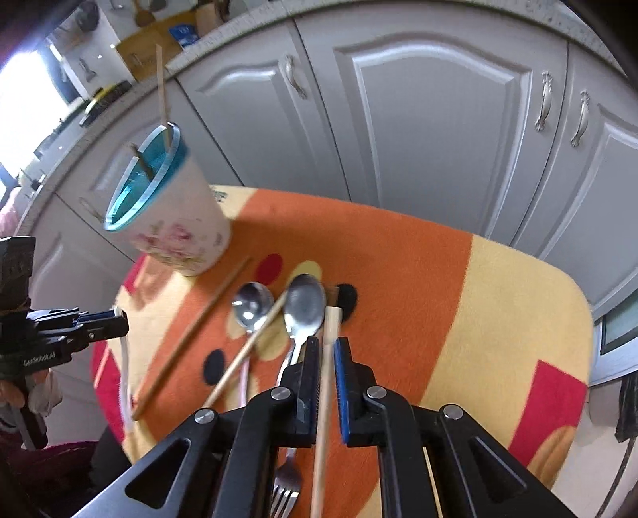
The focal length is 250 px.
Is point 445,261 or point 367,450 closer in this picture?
point 367,450

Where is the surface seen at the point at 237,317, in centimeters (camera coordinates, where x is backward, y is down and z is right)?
(-20.5, 3.1, -7.3)

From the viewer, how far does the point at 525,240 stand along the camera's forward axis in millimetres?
413

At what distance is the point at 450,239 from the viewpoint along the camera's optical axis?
7.67 inches

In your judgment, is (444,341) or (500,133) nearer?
(444,341)

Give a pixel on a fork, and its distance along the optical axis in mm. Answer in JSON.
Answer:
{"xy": [285, 490], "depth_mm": 133}

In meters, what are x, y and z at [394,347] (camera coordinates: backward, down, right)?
(-0.169, 0.047, 0.053)

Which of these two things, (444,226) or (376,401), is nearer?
(376,401)

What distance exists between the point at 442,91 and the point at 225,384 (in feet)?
1.592

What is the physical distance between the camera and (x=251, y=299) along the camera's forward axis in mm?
200

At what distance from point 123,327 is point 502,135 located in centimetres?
56.1

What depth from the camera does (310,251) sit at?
231 millimetres

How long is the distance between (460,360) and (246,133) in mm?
716

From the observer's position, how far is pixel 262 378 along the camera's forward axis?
184mm

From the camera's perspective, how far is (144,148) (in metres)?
0.200

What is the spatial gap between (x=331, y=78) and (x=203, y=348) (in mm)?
480

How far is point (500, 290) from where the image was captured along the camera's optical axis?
16.2cm

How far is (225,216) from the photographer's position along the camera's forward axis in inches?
10.81
